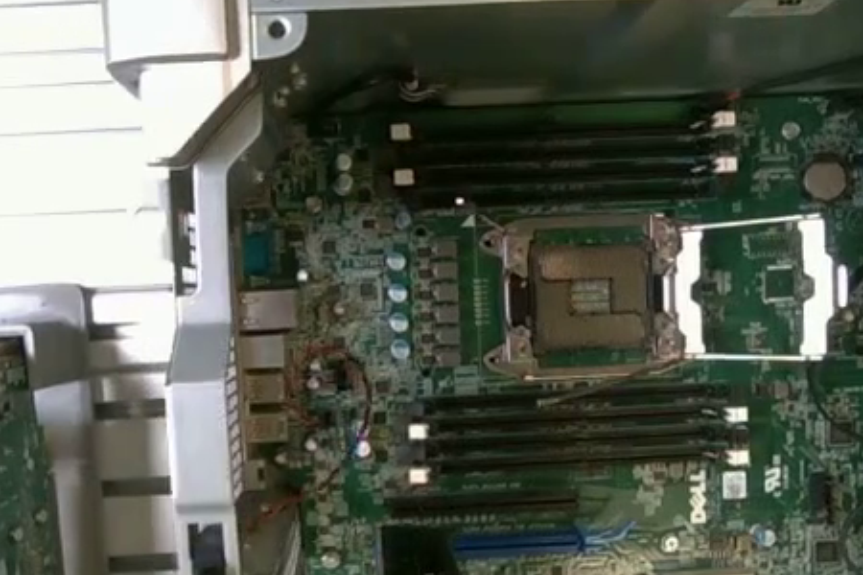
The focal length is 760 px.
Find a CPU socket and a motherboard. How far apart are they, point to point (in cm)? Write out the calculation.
CPU socket: pixel (589, 278), depth ≈ 35.4 cm
Motherboard: pixel (551, 332), depth ≈ 35.5 cm
Gap across the image ≈ 3.1 cm
Depth gap = 35.5 - 35.4 = 0.1 cm
Distance = √(gap across the image² + depth gap²) = √(3.1² + 0.1²) = 3.1 cm
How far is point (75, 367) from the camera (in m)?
0.371
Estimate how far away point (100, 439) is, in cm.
38.0
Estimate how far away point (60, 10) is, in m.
0.370
